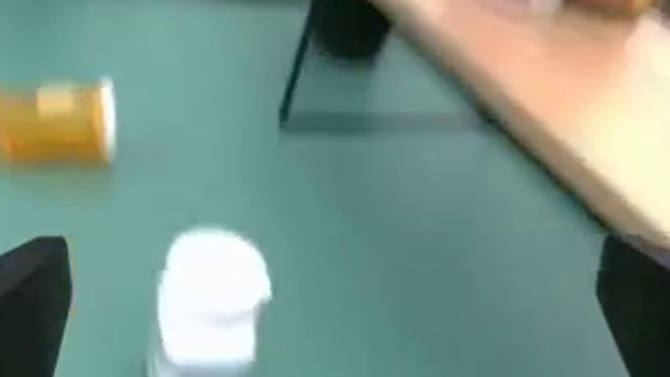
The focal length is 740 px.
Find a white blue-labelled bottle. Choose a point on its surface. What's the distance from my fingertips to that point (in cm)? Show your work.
Where the fingertips would meet: at (333, 261), depth: about 10.9 cm
White blue-labelled bottle: at (207, 337), depth: about 27.8 cm
Ahead = object depth - fingertip depth = 27.8 - 10.9 = 16.9 cm
Right of the fingertips: about -3.1 cm
Down from the fingertips: about 5.7 cm
Distance = sqrt(ahead^2 + right^2 + down^2) = sqrt(16.9^2 + (-3.1)^2 + 5.7^2) = 18.1 cm
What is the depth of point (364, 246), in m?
0.454
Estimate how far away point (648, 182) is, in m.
0.292
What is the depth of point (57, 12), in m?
0.605
